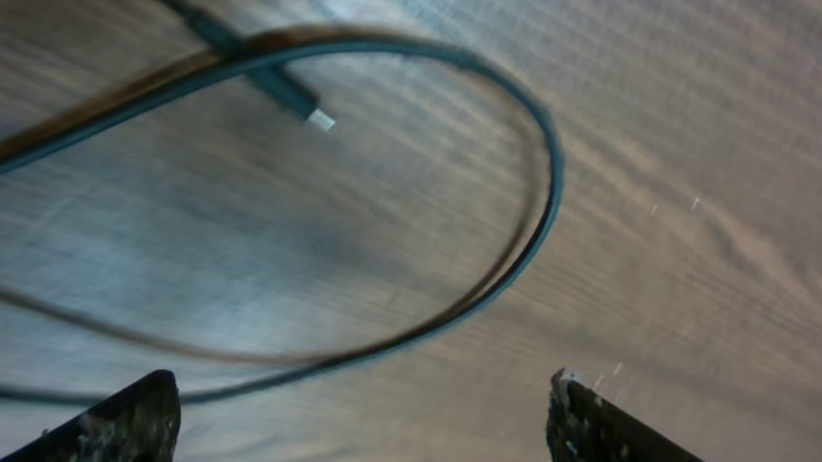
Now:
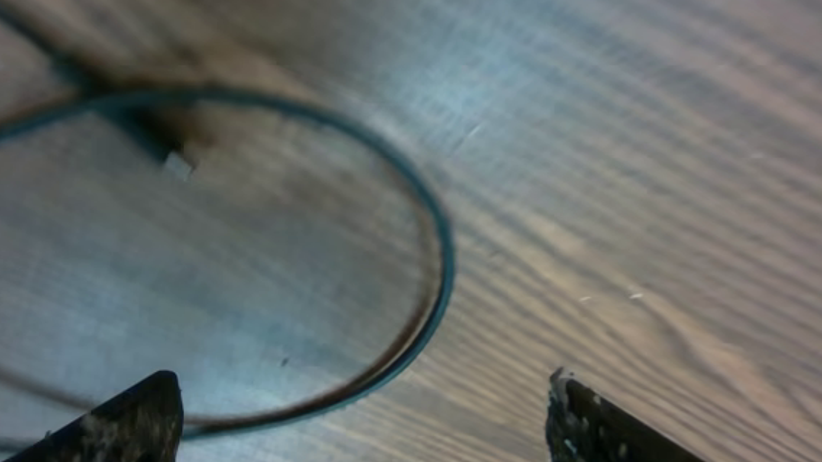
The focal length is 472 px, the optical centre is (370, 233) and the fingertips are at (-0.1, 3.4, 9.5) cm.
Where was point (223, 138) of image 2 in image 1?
[352, 87]
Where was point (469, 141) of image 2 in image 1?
[571, 72]
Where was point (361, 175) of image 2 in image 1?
[475, 111]
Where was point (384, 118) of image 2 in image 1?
[499, 55]
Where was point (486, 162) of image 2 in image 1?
[585, 91]
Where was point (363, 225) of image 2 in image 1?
[473, 160]
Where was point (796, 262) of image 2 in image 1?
out of view
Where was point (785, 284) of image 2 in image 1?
[815, 181]
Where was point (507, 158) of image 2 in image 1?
[602, 86]
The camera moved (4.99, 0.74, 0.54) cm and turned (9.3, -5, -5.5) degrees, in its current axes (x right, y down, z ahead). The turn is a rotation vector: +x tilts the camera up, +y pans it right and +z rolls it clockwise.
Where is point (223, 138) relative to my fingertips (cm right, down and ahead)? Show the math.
In image 1: (352, 87)
Lens distortion: small
With the camera's turn undone = (352, 87) rotated by (-9.3, 5, 5.5) degrees = (403, 168)
Disparity in x = 403 − 223 = 180 px
Pixels from centre = 403 − 370 = 33 px
Depth = (focal length × move right − pixels from centre × move ahead) / disparity = (472 × 4.99 − 33 × 0.54) / 180 = (2355.28 − 17.82) / 180 = 2337.46 / 180 = 13.0 cm
Right of the camera = (x − centre x) × depth / focal length = (223 − 370) × 13.0 / 472 = -4.0 cm
Down from the camera = (y − centre y) × depth / focal length = (138 − 233) × 13.0 / 472 = -2.6 cm
Offset = (right, down, depth) − fingertips = (-4.0, -2.6, 13.0) − (-0.1, 3.4, 9.5) = (-3.9, -6.0, 3.5) cm
Would closing now pinch that exact spot? no
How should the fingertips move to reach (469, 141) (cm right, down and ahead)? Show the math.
In image 1: (571, 72)
Lens distortion: small
With the camera's turn undone = (571, 72) rotated by (-9.3, 5, 5.5) degrees = (624, 170)
Disparity in x = 624 − 469 = 155 px
Pixels from centre = 624 − 370 = 254 px
Depth = (focal length × move right − pixels from centre × move ahead) / disparity = (472 × 4.99 − 254 × 0.54) / 155 = (2355.28 − 137.16) / 155 = 2218.12 / 155 = 14.3 cm
Right of the camera = (x − centre x) × depth / focal length = (469 − 370) × 14.3 / 472 = 3.0 cm
Down from the camera = (y − centre y) × depth / focal length = (141 − 233) × 14.3 / 472 = -2.8 cm
Offset = (right, down, depth) − fingertips = (3.0, -2.8, 14.3) − (-0.1, 3.4, 9.5) = (3.1, -6.2, 4.8) cm
Would closing now pinch that exact spot? no
